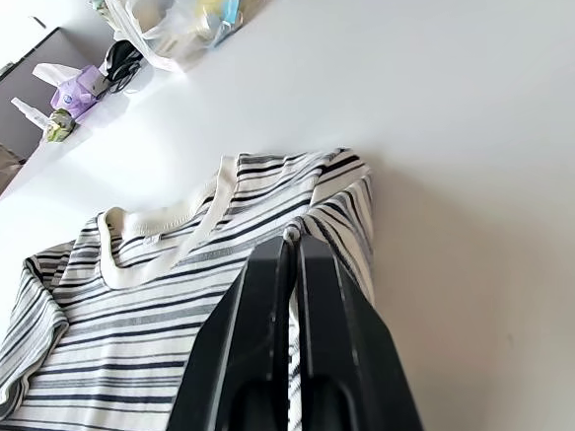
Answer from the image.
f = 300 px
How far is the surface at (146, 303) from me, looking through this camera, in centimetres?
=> I'd estimate 19.0 cm.
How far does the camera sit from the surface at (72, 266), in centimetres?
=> Depth: 26.7 cm.
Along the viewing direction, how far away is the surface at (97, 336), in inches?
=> 7.9 in, roughly.
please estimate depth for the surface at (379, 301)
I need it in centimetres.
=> Around 12.4 cm.
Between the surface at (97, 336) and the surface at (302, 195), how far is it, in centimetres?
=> It's about 16.9 cm.
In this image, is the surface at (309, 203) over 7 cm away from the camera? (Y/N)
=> Y
